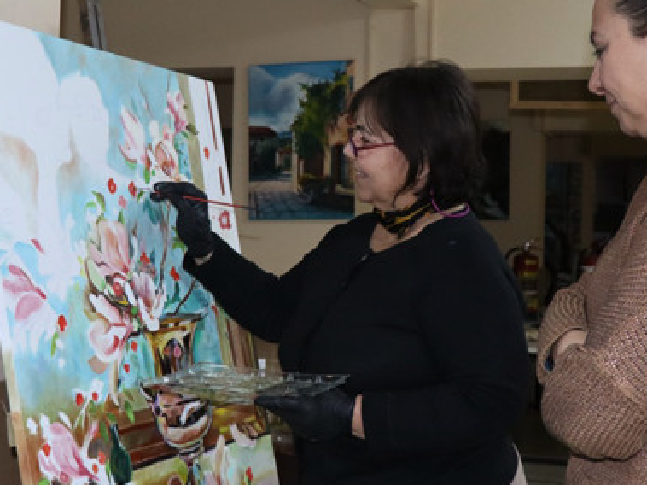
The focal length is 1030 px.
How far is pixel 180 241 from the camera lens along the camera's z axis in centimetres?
181

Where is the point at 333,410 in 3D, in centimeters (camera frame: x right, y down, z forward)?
(2, 25, 150)

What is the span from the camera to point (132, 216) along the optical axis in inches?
65.7

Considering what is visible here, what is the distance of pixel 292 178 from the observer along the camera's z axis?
15.2ft

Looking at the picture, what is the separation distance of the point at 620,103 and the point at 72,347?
2.68 ft

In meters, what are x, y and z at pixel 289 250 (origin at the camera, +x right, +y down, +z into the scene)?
(-0.15, 0.03, 4.63)

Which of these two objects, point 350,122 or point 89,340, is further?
point 350,122

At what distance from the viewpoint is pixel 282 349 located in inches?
68.9

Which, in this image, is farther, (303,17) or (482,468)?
(303,17)

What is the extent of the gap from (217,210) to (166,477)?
561 millimetres

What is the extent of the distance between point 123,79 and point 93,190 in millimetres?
242

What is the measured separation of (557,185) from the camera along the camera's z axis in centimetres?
731

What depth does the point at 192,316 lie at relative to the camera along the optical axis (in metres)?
1.79

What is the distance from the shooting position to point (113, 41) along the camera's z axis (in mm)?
4837

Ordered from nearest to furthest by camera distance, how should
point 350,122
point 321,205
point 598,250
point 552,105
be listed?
point 350,122 < point 321,205 < point 552,105 < point 598,250

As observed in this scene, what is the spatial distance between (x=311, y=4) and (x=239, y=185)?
0.87m

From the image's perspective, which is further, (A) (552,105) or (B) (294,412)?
(A) (552,105)

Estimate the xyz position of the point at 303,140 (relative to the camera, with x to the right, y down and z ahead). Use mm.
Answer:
(-91, -451, 4606)

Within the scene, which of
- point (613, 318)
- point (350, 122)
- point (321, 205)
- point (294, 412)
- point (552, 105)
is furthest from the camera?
point (552, 105)

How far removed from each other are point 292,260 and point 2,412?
289cm

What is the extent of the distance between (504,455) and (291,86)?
10.1 feet

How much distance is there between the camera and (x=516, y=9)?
173 inches

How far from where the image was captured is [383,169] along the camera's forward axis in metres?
1.72
